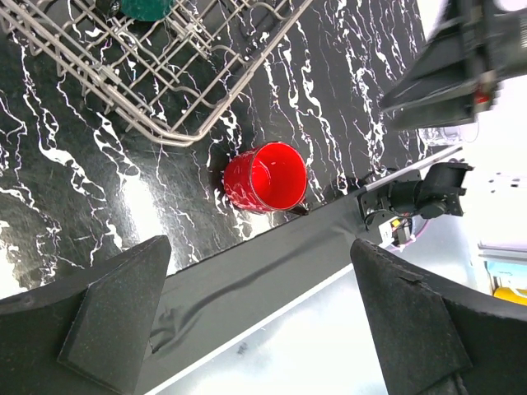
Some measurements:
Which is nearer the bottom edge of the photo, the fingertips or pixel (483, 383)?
Pixel (483, 383) is nearer the bottom of the photo than the fingertips.
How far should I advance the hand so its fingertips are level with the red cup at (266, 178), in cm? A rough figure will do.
Around 25 centimeters to go.
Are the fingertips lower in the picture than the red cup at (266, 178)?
Yes.
